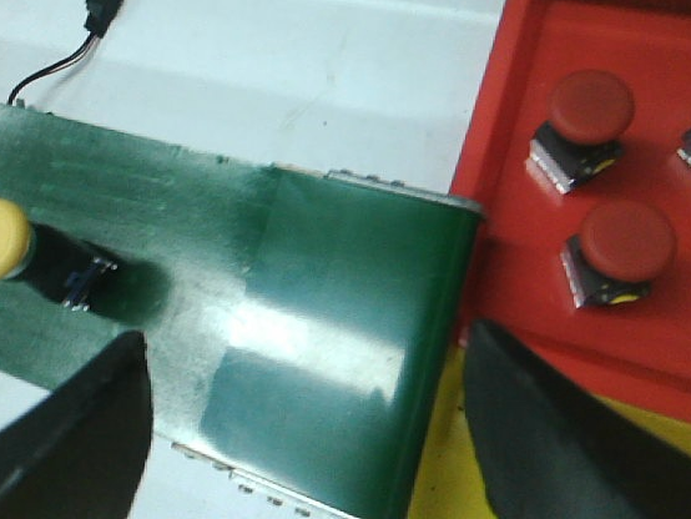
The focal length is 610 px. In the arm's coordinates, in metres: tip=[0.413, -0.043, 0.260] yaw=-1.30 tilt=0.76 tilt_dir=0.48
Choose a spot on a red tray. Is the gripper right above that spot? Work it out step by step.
Red tray: pixel (626, 16)
Spot straight below the gripper: (394, 416)
Offset right in the picture ≈ 0.153 m
Offset up in the picture ≈ 0.229 m
Picture right, in the arm's axes = (cos(yaw), sin(yaw)) = (cos(-1.30), sin(-1.30)) = (0.267, -0.964)
Picture up, in the arm's axes = (-sin(yaw), cos(yaw)) = (0.964, 0.267)
Move = offset right · picture right + offset up · picture up = 0.153 · (0.267, -0.964) + 0.229 · (0.964, 0.267) = (0.262, -0.086) m
Goal = tip + move = (0.413, -0.043) + (0.262, -0.086) = (0.675, -0.129) m
Distance to move = √(0.262² + (-0.086)²) = 0.276 m
Lined up (within 0.02 m)? 0.276 ≥ 0.02, so no
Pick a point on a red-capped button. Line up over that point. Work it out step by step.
Red-capped button: pixel (590, 100)
Spot straight below the gripper: (394, 416)
Offset right in the picture ≈ 0.103 m
Offset up in the picture ≈ 0.139 m
Picture right, in the arm's axes = (cos(yaw), sin(yaw)) = (cos(-1.30), sin(-1.30)) = (0.267, -0.964)
Picture up, in the arm's axes = (-sin(yaw), cos(yaw)) = (0.964, 0.267)
Move = offset right · picture right + offset up · picture up = 0.103 · (0.267, -0.964) + 0.139 · (0.964, 0.267) = (0.161, -0.062) m
Goal = tip + move = (0.413, -0.043) + (0.161, -0.062) = (0.574, -0.105) m
Distance to move = √(0.161² + (-0.062)²) = 0.173 m
Lined up before moving (within 0.02 m)? 0.173 ≥ 0.02, so no
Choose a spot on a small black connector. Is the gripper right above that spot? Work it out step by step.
Small black connector: pixel (102, 4)
Spot straight below the gripper: (394, 416)
Offset right in the picture ≈ -0.201 m
Offset up in the picture ≈ 0.304 m
Picture right, in the arm's axes = (cos(yaw), sin(yaw)) = (cos(-1.30), sin(-1.30)) = (0.267, -0.964)
Picture up, in the arm's axes = (-sin(yaw), cos(yaw)) = (0.964, 0.267)
Move = offset right · picture right + offset up · picture up = -0.201 · (0.267, -0.964) + 0.304 · (0.964, 0.267) = (0.239, 0.275) m
Goal = tip + move = (0.413, -0.043) + (0.239, 0.275) = (0.652, 0.232) m
Distance to move = √(0.239² + 0.275²) = 0.364 m
Lined up (within 0.02 m)? 0.364 ≥ 0.02, so no
